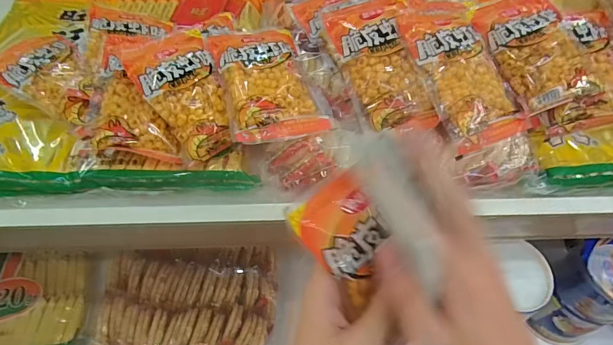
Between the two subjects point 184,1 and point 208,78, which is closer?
point 208,78

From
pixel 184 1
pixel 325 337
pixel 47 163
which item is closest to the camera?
pixel 325 337

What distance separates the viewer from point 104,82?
17.45 inches

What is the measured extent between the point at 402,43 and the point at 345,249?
26.9 cm

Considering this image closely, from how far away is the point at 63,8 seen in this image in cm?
57.0

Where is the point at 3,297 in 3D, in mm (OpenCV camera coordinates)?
(-489, 201, 625)

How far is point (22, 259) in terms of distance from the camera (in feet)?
2.181

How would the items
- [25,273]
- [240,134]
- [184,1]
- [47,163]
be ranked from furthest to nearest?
1. [25,273]
2. [184,1]
3. [47,163]
4. [240,134]

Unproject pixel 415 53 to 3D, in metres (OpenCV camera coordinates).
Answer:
(0.120, -0.130, 0.425)

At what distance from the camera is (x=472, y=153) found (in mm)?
432

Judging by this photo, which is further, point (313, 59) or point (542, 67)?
point (313, 59)

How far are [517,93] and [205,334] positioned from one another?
524 mm

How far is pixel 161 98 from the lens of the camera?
422 mm

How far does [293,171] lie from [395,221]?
7.94 inches

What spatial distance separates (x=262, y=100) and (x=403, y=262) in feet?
0.800

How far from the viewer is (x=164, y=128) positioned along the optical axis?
1.435 ft

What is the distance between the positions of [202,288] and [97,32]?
1.304ft

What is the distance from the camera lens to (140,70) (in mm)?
426

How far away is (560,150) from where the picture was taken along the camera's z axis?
454 millimetres

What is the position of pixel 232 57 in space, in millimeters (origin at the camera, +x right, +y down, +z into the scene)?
(-85, -131, 444)

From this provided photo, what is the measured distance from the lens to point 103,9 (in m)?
0.516

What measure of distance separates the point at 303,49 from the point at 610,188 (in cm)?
40.1

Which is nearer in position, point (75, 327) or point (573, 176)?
point (573, 176)
